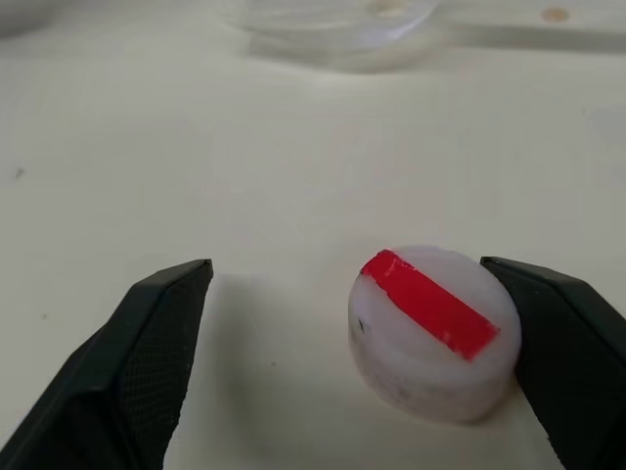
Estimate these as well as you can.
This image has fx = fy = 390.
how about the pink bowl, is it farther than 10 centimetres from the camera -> I can't answer that: there isn't a pink bowl in the photo.
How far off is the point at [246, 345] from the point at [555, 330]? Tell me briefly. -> They're about 7 centimetres apart.
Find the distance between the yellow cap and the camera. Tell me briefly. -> I don't see a yellow cap.
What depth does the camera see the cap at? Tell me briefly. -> Approximately 8 centimetres.
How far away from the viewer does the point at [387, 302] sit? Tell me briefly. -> The point at [387, 302] sits about 8 centimetres away.
